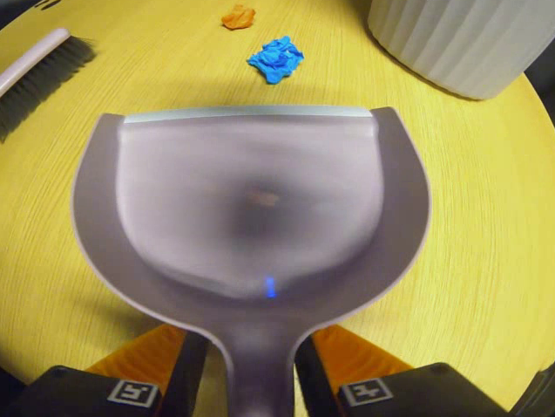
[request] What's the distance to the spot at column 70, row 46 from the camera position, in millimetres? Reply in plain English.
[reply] The spot at column 70, row 46 is at a depth of 182 mm.
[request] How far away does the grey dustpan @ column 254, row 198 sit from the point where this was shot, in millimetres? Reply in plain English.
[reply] The z-distance from the camera to the grey dustpan @ column 254, row 198 is 170 mm.
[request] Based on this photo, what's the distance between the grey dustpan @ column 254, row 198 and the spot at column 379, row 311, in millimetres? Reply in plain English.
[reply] The vector from the grey dustpan @ column 254, row 198 to the spot at column 379, row 311 has a length of 118 mm.
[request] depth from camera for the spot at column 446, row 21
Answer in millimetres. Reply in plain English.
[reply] The spot at column 446, row 21 appears at a camera distance of 150 mm.
